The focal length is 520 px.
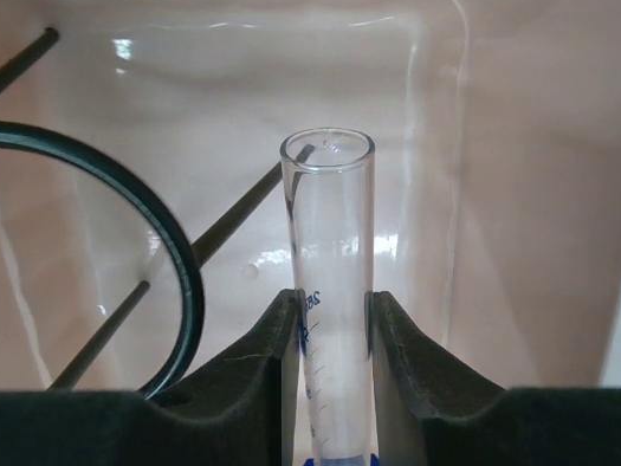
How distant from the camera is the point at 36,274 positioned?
0.757 ft

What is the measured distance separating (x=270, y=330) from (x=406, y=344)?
2.9cm

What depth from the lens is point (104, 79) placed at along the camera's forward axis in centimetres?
22.6

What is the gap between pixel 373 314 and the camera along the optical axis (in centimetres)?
13.8

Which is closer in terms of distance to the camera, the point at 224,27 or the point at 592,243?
the point at 592,243

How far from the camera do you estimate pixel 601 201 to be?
4.36 inches

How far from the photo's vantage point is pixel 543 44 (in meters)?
0.135

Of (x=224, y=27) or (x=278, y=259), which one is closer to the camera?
(x=224, y=27)

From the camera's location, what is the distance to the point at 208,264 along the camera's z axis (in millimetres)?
260

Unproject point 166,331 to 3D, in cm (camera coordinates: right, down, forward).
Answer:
(-7.5, 5.2, 27.4)

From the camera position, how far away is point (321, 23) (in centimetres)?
21.8

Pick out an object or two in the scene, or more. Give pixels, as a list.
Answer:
- clear graduated tube [328,217]

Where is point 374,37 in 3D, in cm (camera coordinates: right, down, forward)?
(2.8, -8.4, 22.0)

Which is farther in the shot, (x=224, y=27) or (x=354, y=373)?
(x=224, y=27)

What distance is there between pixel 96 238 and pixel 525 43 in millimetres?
205

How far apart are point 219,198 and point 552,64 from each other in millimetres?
160

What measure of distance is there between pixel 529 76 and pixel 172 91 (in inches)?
5.87

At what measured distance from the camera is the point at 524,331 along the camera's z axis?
160 mm
